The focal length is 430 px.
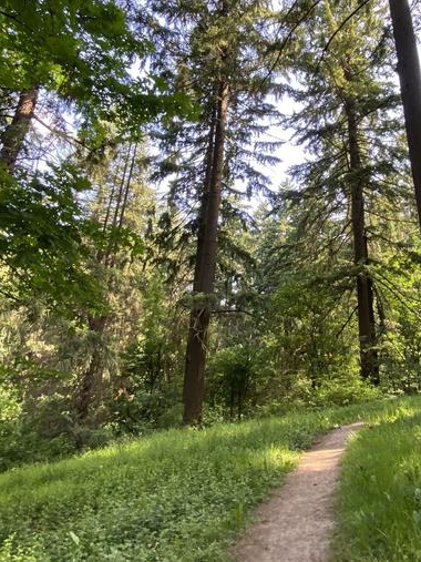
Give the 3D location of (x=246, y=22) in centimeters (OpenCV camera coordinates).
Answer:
(91, -674, 1018)

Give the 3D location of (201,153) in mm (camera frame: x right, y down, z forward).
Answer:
(-280, -4062, 13173)

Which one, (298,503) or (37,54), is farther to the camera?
(298,503)

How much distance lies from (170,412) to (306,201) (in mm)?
8569

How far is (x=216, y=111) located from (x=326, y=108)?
4565 mm

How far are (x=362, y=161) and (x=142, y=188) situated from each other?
9569 millimetres

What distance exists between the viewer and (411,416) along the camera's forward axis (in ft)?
24.2

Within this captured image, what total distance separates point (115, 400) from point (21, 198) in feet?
47.2

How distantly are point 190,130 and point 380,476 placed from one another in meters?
10.8

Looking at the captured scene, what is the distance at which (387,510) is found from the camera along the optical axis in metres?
3.75

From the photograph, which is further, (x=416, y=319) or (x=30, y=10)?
(x=416, y=319)

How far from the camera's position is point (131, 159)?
17.8 m

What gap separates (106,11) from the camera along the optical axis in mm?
3211

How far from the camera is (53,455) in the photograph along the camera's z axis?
1274cm

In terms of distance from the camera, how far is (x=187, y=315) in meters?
13.0

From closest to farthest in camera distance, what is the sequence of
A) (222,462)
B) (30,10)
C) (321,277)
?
1. (30,10)
2. (222,462)
3. (321,277)

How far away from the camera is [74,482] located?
7.30m

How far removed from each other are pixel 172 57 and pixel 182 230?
16.3ft

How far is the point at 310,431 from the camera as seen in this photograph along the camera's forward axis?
9422mm

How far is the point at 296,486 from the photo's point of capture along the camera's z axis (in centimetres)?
588

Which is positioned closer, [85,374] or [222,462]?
[222,462]

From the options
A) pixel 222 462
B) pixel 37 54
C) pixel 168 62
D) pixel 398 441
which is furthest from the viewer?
pixel 168 62

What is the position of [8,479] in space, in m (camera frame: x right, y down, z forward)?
(-3.45, 3.34, 8.77)
